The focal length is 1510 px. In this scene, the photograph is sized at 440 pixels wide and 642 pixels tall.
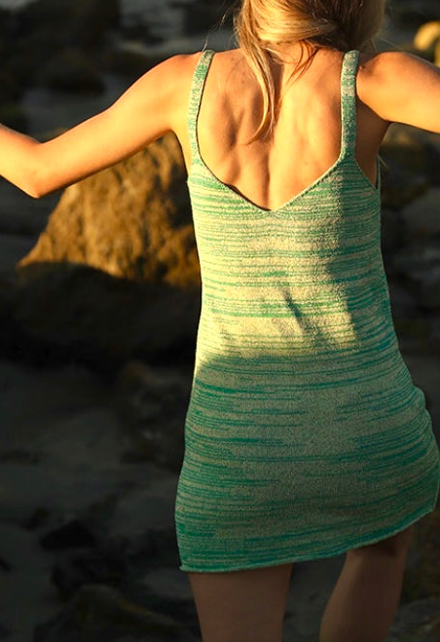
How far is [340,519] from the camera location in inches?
116

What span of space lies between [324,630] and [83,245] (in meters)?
3.16

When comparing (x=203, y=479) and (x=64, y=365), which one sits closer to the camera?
(x=203, y=479)

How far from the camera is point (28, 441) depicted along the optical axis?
568 cm

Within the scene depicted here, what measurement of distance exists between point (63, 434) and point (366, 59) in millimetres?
3150

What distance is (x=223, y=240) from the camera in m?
2.88

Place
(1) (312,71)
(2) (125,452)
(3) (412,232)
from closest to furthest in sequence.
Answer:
(1) (312,71)
(2) (125,452)
(3) (412,232)

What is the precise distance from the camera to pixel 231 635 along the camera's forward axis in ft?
9.37

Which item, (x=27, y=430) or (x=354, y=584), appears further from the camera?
(x=27, y=430)

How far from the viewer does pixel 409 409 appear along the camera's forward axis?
2.98 meters

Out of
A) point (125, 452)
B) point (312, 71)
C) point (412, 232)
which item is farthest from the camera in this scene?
point (412, 232)

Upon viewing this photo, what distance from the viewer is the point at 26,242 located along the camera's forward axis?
763 cm

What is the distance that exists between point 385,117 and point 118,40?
10616 millimetres

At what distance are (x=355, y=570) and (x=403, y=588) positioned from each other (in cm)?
128

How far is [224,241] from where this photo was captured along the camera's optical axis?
2.88m

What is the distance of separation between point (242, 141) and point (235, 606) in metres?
0.88

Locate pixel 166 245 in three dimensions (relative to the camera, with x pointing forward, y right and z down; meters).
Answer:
(6.13, -0.22, -0.30)

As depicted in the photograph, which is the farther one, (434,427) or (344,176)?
(434,427)

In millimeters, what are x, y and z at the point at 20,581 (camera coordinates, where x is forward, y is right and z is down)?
(4714, -621, 811)

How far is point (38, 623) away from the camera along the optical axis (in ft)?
14.7

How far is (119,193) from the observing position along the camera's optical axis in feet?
20.2

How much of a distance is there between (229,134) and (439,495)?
212cm

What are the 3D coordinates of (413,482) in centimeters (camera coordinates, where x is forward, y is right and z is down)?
(300, 38, 32)
